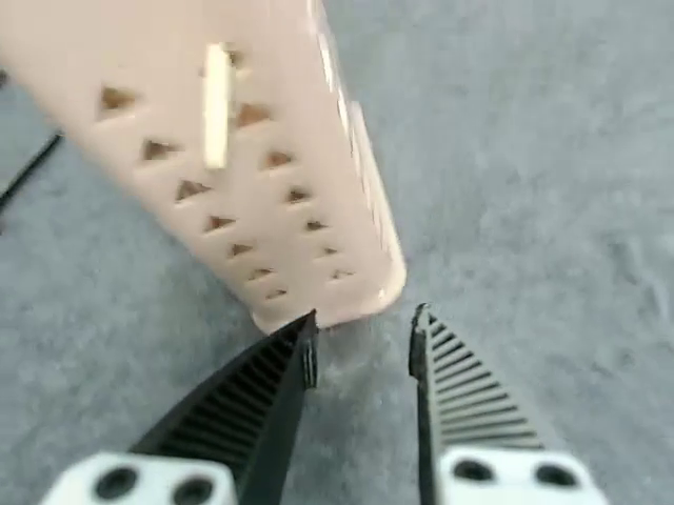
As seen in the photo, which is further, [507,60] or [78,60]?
[507,60]

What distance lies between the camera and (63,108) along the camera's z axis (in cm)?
9.9

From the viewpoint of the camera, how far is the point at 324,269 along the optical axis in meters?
0.159

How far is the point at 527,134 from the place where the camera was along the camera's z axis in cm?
22.1

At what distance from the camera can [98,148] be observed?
108 millimetres

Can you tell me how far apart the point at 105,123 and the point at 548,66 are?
21.9 centimetres

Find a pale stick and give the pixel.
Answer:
(216,105)

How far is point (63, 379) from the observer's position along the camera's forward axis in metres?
0.221

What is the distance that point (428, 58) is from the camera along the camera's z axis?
271 millimetres

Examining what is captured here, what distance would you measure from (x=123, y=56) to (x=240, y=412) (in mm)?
74

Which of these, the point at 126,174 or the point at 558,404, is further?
the point at 558,404

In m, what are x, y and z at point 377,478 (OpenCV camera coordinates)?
(0.014, 0.076, 0.160)

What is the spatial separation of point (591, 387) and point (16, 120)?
42.1cm

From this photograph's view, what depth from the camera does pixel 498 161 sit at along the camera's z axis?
8.57 inches

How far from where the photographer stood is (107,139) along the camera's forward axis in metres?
0.106

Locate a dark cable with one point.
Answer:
[26,174]

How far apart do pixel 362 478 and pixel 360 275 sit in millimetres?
68

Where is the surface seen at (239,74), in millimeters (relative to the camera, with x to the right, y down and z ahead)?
(-20, -38, 101)

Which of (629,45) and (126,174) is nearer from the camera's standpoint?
(126,174)
